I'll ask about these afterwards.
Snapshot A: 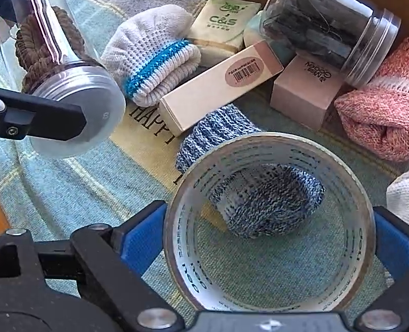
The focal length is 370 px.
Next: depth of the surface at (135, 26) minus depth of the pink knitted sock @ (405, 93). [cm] 8.0
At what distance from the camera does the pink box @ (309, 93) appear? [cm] 22.9
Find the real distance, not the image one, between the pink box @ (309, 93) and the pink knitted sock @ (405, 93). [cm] 6.5
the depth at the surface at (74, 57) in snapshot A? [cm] 16.6
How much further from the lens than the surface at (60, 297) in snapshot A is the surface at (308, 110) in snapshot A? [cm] 17.0
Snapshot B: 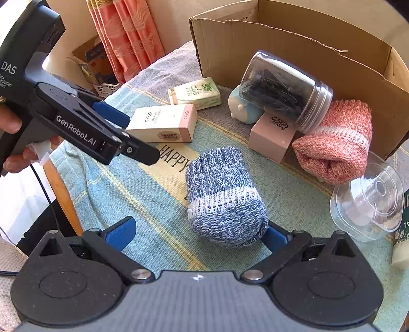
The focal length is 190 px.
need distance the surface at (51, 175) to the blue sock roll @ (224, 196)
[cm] 27.1
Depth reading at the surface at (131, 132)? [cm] 21.2
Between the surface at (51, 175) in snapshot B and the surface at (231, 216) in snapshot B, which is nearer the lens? surface at (231, 216) in snapshot B
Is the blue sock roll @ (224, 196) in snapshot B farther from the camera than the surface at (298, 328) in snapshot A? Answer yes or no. yes
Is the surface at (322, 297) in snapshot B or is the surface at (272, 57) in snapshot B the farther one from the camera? surface at (272, 57) in snapshot B
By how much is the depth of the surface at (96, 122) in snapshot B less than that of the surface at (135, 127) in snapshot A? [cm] 15.6
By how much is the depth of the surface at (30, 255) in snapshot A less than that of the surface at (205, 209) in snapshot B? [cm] 4.7
